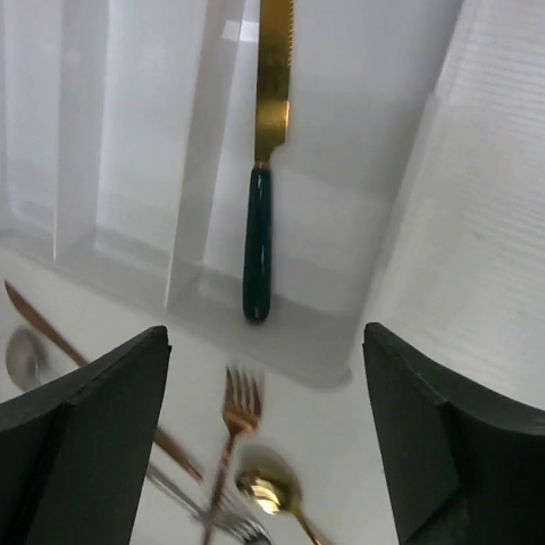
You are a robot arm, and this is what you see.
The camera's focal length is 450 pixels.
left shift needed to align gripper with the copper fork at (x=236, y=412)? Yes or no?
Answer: yes
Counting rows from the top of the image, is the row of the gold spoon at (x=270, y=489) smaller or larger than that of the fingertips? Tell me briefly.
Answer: The row number is larger for the gold spoon at (x=270, y=489).
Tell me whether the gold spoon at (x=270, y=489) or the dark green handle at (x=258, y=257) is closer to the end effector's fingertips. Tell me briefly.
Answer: the dark green handle
